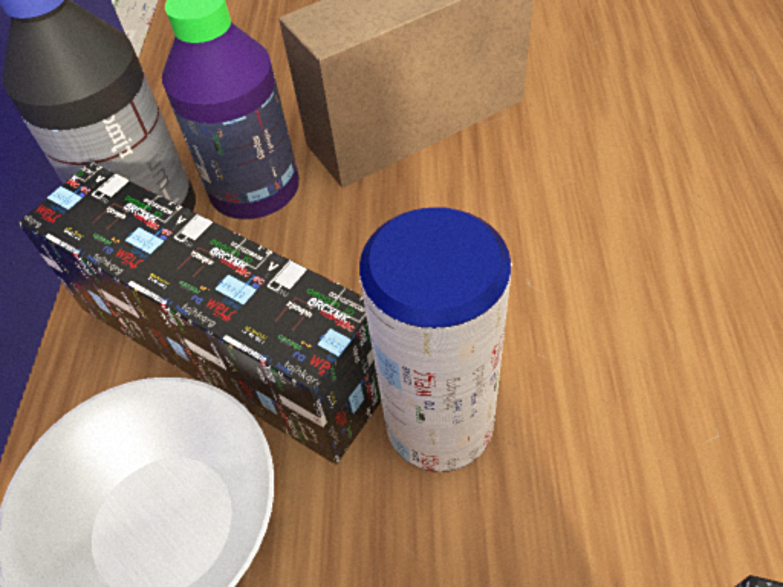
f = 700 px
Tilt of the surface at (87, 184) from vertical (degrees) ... 90
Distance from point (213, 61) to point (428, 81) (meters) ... 0.132
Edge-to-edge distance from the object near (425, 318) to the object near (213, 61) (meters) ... 0.151
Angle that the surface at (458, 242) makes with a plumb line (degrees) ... 90
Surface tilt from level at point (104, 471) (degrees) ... 45
